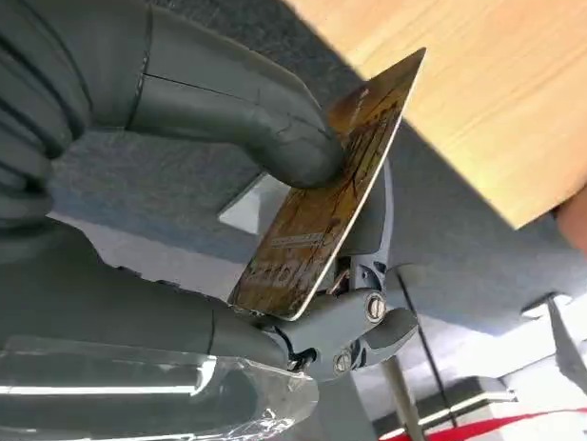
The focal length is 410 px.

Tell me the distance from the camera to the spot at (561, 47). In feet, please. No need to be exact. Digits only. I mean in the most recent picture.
1
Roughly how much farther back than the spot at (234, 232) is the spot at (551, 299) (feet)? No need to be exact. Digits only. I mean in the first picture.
5
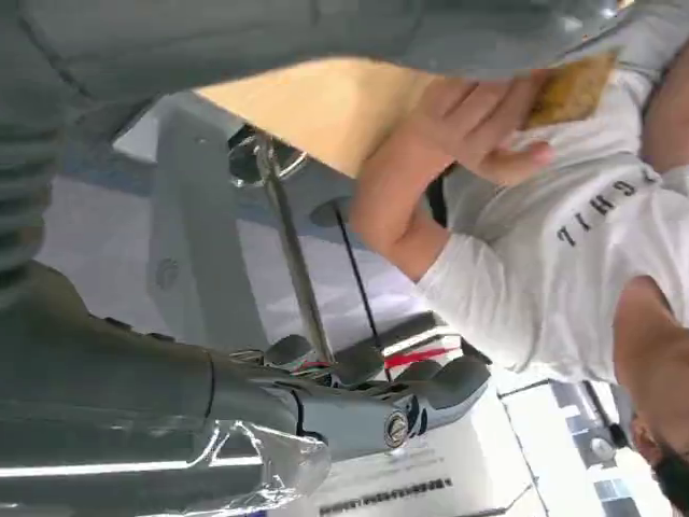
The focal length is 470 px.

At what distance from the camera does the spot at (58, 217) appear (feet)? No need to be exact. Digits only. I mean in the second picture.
6
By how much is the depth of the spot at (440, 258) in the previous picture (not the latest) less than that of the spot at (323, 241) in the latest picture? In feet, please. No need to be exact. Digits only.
2
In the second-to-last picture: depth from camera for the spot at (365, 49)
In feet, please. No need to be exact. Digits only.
1
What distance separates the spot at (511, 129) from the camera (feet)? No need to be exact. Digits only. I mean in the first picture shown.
1
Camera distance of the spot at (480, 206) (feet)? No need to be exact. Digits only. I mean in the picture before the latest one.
6
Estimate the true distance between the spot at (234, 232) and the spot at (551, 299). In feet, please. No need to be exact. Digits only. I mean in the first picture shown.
9
